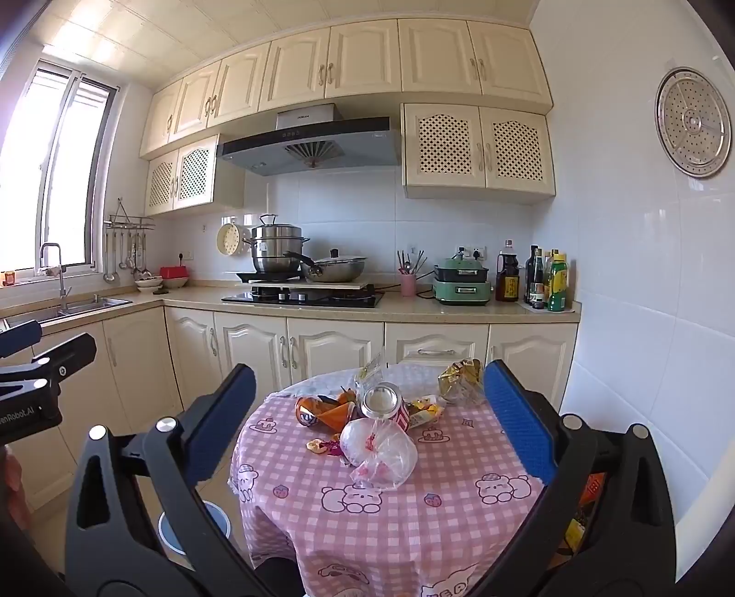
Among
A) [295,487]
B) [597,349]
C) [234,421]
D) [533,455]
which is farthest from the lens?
[597,349]

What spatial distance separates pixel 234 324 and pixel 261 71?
1387 millimetres

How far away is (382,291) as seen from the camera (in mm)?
1590

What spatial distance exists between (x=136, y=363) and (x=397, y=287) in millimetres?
1510

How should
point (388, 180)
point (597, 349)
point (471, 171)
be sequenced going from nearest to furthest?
1. point (597, 349)
2. point (471, 171)
3. point (388, 180)

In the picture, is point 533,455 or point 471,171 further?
point 471,171

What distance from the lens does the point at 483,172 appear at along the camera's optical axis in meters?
1.184

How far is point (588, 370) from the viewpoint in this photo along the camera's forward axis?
0.820 meters

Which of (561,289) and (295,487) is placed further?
(561,289)

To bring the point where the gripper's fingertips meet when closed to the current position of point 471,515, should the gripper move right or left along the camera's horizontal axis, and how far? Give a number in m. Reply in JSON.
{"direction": "right", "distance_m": 0.125}

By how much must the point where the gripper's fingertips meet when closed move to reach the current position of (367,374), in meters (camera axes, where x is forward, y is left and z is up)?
(0.438, 0.006, -0.151)

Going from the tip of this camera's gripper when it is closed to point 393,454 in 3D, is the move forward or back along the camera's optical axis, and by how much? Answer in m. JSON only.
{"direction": "forward", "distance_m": 0.204}

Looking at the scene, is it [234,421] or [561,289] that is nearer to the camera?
[234,421]

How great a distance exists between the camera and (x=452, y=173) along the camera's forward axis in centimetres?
121.0

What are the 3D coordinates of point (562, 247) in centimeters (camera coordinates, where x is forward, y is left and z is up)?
(109.2, -89.8, 16.7)

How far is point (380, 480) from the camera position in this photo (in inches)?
12.56

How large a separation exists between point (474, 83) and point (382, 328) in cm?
119.7

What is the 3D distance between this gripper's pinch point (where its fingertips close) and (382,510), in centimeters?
28.7

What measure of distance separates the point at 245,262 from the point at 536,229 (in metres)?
1.829

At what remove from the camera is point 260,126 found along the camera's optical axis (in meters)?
1.377

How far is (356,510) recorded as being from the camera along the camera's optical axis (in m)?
0.272

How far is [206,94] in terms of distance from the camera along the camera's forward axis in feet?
4.158

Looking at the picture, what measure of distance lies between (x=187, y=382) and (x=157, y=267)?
100.4 centimetres

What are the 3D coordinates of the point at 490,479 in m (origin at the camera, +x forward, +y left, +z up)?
(0.308, -0.173, -0.280)

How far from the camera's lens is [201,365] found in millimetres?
1275

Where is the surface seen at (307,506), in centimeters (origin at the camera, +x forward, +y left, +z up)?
(27.4, 8.0, -28.4)

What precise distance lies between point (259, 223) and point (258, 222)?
0.013m
